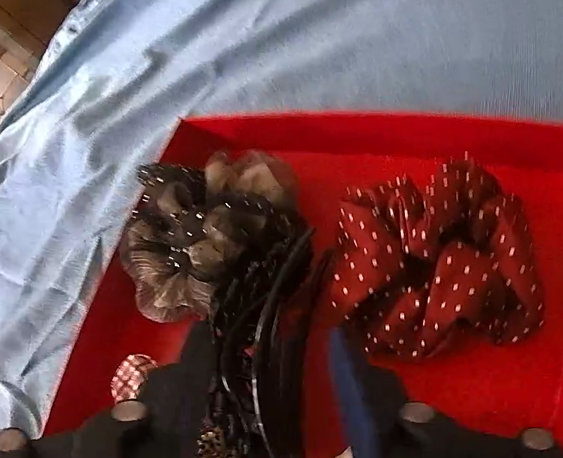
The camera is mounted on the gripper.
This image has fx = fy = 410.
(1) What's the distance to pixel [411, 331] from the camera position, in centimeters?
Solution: Somewhere near 14.8 centimeters.
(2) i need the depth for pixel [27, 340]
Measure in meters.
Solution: Roughly 0.279 meters.
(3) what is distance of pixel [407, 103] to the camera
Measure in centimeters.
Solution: Pixel [407, 103] sits about 22.3 centimeters away.
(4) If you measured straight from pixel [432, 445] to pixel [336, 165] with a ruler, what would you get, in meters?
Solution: Around 0.172 meters.
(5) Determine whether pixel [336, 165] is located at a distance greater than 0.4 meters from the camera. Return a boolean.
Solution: False
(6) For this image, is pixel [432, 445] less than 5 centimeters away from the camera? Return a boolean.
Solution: False
